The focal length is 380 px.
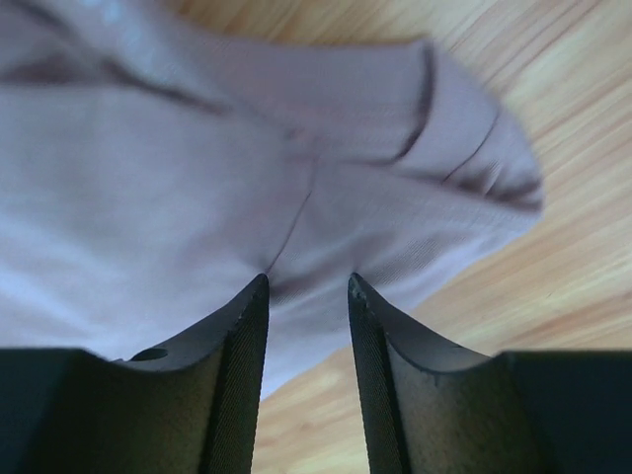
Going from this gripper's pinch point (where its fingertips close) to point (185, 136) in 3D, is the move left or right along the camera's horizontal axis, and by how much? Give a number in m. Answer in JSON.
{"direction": "left", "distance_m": 0.042}

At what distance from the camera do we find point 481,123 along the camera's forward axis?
0.12 meters

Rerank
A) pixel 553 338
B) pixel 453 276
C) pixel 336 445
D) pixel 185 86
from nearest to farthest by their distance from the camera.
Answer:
pixel 185 86
pixel 453 276
pixel 553 338
pixel 336 445

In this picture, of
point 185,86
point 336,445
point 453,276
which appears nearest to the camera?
point 185,86

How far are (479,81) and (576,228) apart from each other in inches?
2.99

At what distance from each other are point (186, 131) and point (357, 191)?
0.06 m

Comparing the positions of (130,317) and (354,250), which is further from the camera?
(130,317)

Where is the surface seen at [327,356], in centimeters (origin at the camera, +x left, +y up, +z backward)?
(-0.9, -6.8, -21.3)

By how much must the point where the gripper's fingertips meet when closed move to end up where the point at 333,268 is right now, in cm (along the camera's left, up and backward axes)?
(-1.0, 0.7, -0.9)

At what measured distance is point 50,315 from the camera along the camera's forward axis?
0.18m

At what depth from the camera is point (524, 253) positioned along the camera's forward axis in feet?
0.52

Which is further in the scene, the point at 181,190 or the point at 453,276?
the point at 453,276

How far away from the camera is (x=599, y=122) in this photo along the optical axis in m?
0.12

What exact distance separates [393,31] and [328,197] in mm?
58

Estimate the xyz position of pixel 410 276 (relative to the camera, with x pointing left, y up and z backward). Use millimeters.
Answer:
(-40, -17, -154)

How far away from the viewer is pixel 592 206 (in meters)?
0.14

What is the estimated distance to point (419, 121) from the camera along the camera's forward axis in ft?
0.41

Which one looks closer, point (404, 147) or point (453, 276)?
point (404, 147)

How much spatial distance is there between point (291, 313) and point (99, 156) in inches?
3.94

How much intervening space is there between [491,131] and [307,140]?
60mm

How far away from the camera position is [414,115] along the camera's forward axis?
0.402 feet

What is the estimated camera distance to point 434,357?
0.245 ft

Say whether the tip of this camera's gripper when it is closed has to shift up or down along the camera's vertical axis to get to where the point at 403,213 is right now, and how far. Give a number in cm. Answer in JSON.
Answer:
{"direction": "up", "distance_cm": 2.8}

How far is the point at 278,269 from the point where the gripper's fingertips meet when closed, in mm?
17

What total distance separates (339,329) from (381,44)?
126mm

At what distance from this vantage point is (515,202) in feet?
0.44

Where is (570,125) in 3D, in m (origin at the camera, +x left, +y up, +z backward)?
(-0.085, 0.036, -0.124)
